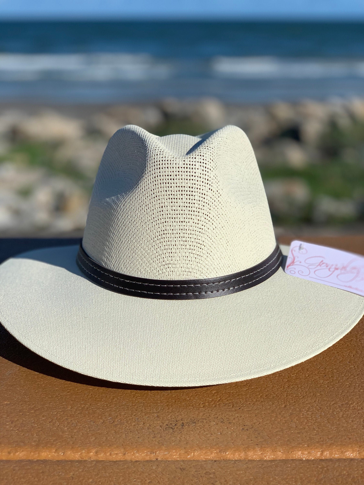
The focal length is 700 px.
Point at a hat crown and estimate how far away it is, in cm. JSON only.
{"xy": [178, 206], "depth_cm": 58.5}
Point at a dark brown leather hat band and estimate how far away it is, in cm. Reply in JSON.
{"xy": [179, 285], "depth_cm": 59.1}
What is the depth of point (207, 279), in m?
0.592
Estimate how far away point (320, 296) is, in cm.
62.0
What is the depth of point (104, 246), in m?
0.616
